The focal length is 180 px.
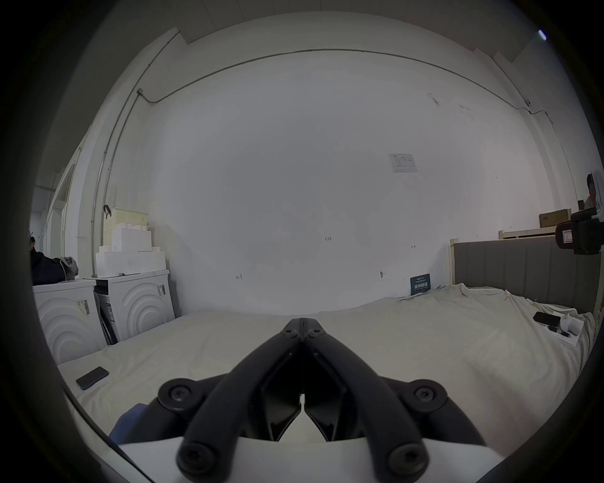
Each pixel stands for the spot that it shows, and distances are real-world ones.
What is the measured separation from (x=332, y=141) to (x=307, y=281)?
1034mm

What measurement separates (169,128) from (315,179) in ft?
5.789

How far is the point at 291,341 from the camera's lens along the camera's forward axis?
83 mm

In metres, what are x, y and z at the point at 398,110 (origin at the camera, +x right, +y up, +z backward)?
(0.858, 1.179, -1.154)

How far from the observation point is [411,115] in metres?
1.143

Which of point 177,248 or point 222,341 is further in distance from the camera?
point 177,248

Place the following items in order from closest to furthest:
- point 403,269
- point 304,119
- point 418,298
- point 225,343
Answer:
1. point 225,343
2. point 418,298
3. point 403,269
4. point 304,119

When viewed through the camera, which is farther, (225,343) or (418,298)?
(418,298)

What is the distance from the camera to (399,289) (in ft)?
3.627

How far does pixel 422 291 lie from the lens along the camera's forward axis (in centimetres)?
108.6

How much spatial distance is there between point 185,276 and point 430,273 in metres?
1.904

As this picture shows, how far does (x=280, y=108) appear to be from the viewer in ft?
4.036

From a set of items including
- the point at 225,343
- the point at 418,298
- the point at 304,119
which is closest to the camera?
the point at 225,343

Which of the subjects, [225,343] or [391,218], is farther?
[391,218]

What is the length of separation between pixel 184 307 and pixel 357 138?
194.8 centimetres

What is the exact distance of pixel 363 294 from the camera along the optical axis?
1.123 m

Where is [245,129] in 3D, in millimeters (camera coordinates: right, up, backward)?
(-477, 938, -1246)

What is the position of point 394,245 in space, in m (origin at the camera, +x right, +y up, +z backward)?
(0.636, -0.025, -1.126)

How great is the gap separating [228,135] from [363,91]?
50.53 inches

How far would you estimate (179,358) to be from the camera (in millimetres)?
501

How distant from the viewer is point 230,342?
0.688 meters

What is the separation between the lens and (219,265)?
3.979ft

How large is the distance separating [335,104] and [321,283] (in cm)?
144.3
